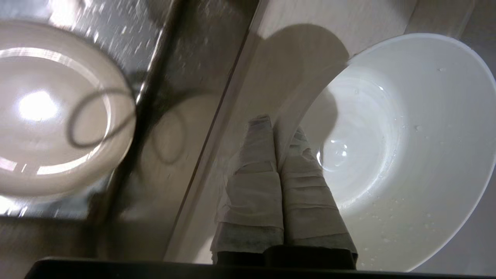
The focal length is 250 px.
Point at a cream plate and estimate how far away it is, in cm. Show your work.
Pixel: (68, 121)
Edge pixels: (67, 32), (67, 194)
Size in pixels = 194 - 32 = 162 px
True size: about 19.9 cm
Distance = focal length * true size / size in pixels = 250 * 19.9 / 162 = 30.7 cm
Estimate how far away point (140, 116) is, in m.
0.34
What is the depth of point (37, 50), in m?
0.27
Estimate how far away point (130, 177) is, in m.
0.34
